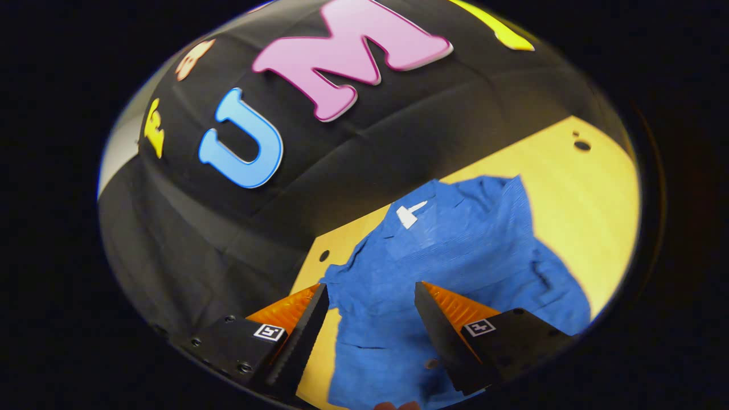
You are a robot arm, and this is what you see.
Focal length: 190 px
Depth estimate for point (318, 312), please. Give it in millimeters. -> 106 millimeters
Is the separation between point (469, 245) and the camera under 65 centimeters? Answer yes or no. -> yes
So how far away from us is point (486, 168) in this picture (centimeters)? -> 36.5 centimeters
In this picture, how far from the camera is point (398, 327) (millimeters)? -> 229 millimeters
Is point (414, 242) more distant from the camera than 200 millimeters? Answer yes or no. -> yes
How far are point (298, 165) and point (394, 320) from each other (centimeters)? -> 46.7 centimeters
